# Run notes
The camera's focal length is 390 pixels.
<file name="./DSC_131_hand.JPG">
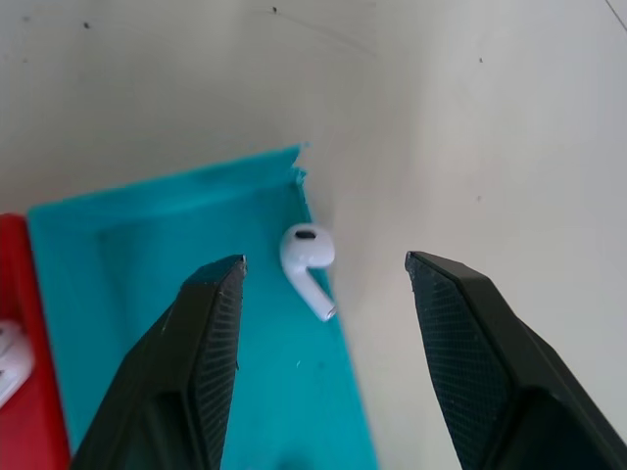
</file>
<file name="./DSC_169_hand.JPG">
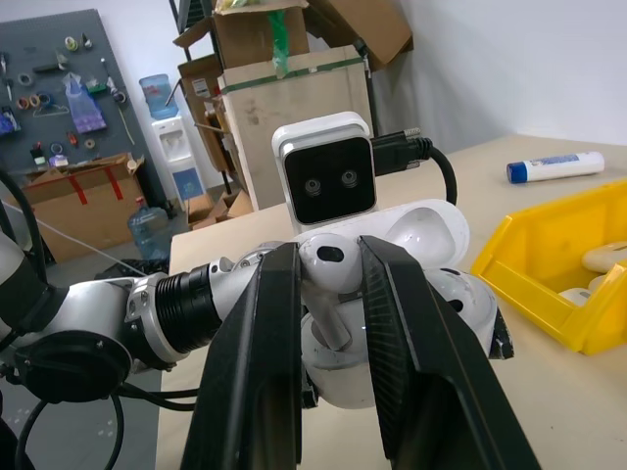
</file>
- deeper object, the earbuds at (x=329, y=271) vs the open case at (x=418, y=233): the open case
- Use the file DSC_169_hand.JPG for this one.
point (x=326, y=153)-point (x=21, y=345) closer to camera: point (x=326, y=153)
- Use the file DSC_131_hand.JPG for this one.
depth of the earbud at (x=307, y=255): 12.7 cm
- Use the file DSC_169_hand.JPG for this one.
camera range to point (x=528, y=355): 28.3 cm
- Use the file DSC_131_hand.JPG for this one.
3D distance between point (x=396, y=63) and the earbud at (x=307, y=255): 9.1 cm
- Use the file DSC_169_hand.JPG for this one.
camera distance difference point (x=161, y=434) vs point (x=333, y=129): 12.3 cm
